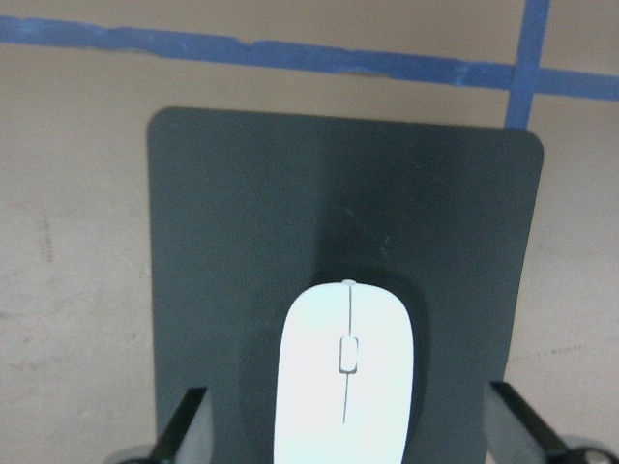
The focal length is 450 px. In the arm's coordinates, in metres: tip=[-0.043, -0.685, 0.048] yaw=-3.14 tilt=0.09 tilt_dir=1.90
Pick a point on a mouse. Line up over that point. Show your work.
Mouse: at (345, 372)
Spot straight below the gripper: (339, 363)
Gap right in the image ≈ 0.003 m
Gap up in the image ≈ -0.004 m
Image right, in the arm's axes = (cos(yaw), sin(yaw)) = (cos(-3.14), sin(-3.14)) = (-1.000, -0.002)
Image up, in the arm's axes = (-sin(yaw), cos(yaw)) = (0.002, -1.000)
Move = gap right * image right + gap up * image up = 0.003 * (-1.000, -0.002) + (-0.004) * (0.002, -1.000) = (-0.003, 0.004) m
Target = tip + move = (-0.043, -0.685) + (-0.003, 0.004) = (-0.046, -0.681) m
Length of the move = sqrt((-0.003)^2 + 0.004^2) = 0.005 m
Lined up before the move (within 0.02 m)? 0.005 < 0.02, so yes
